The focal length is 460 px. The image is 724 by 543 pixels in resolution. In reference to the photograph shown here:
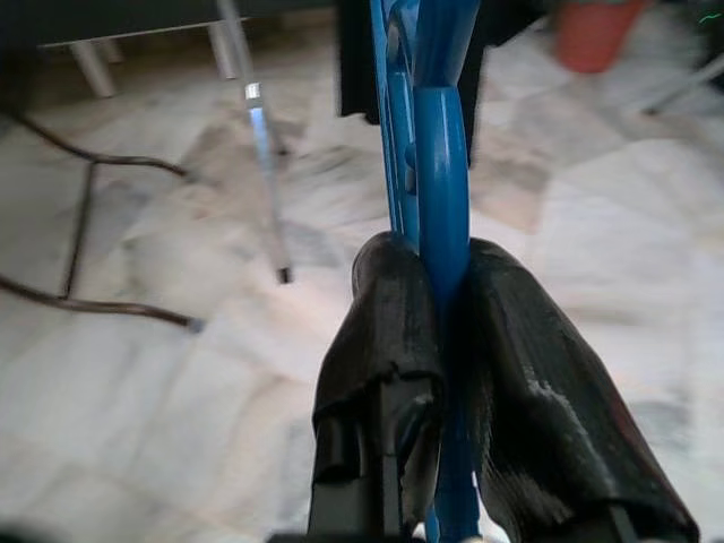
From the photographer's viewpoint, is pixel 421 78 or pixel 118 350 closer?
pixel 421 78

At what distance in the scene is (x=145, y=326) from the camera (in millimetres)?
897

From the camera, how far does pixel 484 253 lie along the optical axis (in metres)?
0.076

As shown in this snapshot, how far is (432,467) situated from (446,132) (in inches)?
1.96

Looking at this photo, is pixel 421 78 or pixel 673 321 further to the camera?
pixel 673 321

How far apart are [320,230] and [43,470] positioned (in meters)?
0.679

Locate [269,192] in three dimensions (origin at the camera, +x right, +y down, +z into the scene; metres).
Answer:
(-0.189, -0.149, 0.905)

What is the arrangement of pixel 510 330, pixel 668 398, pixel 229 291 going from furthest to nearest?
pixel 229 291 → pixel 668 398 → pixel 510 330

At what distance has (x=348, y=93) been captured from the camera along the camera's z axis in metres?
1.000

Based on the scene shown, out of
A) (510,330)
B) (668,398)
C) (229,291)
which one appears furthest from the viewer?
(229,291)

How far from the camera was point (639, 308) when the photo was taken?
88.4cm

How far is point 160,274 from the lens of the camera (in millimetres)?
979

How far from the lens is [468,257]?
7.6 cm

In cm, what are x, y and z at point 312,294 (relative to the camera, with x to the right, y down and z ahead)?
(-10.6, 5.4, 92.9)

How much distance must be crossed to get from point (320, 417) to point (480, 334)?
0.083ft

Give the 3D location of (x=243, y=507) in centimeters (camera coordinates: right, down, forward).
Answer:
(-18.8, 37.1, 70.5)

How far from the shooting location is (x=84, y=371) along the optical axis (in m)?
0.848

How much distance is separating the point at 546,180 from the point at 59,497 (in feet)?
3.906

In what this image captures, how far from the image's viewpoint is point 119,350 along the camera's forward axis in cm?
86.9

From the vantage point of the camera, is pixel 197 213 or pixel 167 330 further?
pixel 197 213

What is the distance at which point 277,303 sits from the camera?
0.919 meters

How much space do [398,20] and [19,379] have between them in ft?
3.383

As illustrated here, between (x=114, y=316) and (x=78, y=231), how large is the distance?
0.180 metres
